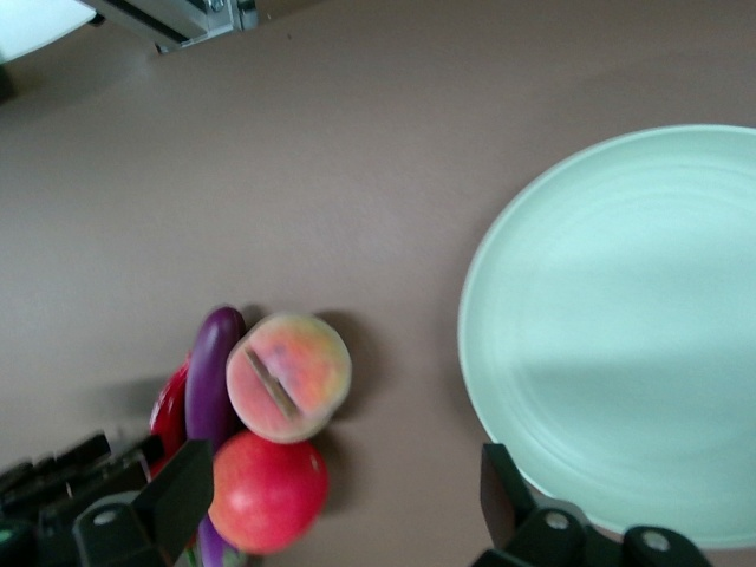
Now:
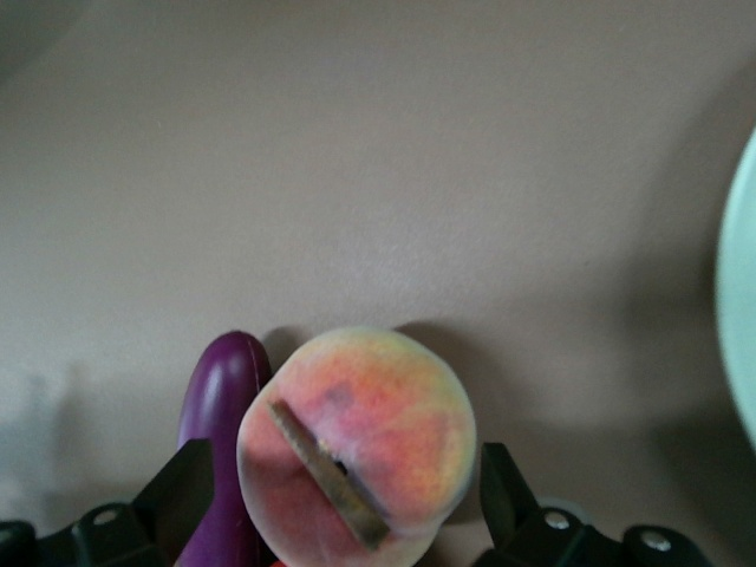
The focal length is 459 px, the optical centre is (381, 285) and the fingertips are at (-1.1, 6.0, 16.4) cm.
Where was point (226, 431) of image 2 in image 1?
[220, 360]
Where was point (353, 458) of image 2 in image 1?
[284, 379]
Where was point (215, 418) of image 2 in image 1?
[213, 353]
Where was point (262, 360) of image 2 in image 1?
[241, 323]
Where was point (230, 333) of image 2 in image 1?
[224, 308]
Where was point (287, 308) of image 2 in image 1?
[257, 292]
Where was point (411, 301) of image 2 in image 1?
[328, 297]
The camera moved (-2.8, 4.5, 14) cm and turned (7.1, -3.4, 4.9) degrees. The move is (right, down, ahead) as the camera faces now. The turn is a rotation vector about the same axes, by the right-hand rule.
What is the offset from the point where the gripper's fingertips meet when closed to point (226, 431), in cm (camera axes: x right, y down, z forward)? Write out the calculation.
In image 1: (220, 360)
Lens distortion: small
Corrected for the turn = (220, 360) rotated by (-7.1, 3.4, -4.9) degrees = (255, 431)
Shift in x = 255 - 226 = 29 px
Pixels from centre = 255 - 381 = -126 px
Depth = (focal length * move right - pixels from centre * move ahead) / shift = (459 * (-2.8) - (-126) * 14) / 29 = (-1285.2 - (-1764)) / 29 = 478.8 / 29 = 16.5 cm
Right of the camera = (x - centre x) * depth / focal length = (226 - 381) * 16.5 / 459 = -5.6 cm
Down from the camera = (y - centre y) * depth / focal length = (431 - 285) * 16.5 / 459 = 5.2 cm
Offset = (right, down, depth) - fingertips = (-5.6, 5.2, 16.5) - (-1.1, 6.0, 16.4) = (-4.5, -0.8, 0.1) cm
If I closed now, would that point be between the fingertips? maybe
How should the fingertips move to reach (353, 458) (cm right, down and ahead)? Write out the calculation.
In image 1: (284, 379)
Lens distortion: small
Corrected for the turn = (284, 379) rotated by (-7.1, 3.4, -4.9) degrees = (320, 446)
Shift in x = 320 - 353 = -33 px
Pixels from centre = 320 - 381 = -61 px
Depth = (focal length * move right - pixels from centre * move ahead) / shift = (459 * (-2.8) - (-61) * 14) / (-33) = (-1285.2 - (-854)) / (-33) = -431.2 / (-33) = 13.1 cm
Right of the camera = (x - centre x) * depth / focal length = (353 - 381) * 13.1 / 459 = -0.8 cm
Down from the camera = (y - centre y) * depth / focal length = (458 - 285) * 13.1 / 459 = 4.9 cm
Offset = (right, down, depth) - fingertips = (-0.8, 4.9, 13.1) - (-1.1, 6.0, 16.4) = (0.3, -1.1, -3.3) cm
If I closed now, would that point be between the fingertips? maybe
